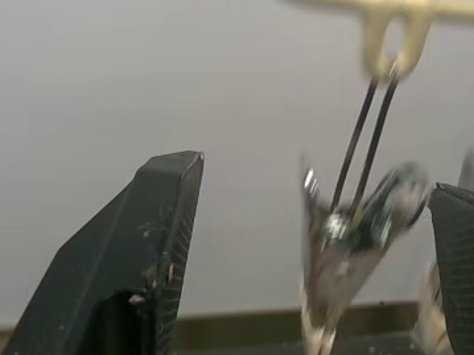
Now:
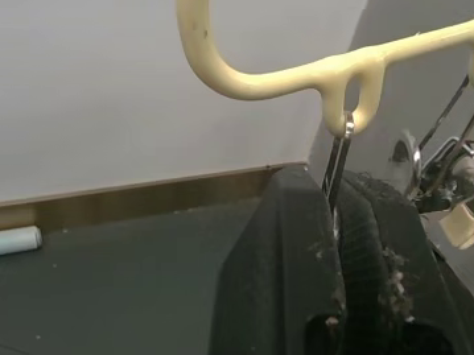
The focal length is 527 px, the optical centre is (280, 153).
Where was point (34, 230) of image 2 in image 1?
hidden
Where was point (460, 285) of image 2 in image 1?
on the gripper
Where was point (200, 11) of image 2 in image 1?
moved
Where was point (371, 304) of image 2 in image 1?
on the gripper
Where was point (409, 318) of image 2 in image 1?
on the gripper
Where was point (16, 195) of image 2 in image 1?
hidden
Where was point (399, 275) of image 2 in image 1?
on the gripper
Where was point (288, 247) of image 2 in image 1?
on the gripper
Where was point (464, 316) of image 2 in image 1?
on the gripper
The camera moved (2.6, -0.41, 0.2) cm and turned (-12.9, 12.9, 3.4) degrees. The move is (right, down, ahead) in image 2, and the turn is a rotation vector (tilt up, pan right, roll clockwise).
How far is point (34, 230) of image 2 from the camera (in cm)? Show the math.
Same point in image 1: hidden, so can't triangulate
Depth ≈ 94.8 cm
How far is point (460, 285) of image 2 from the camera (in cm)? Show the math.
Same point in image 1: it moves with the camera, so can't triangulate
Depth ≈ 7.2 cm
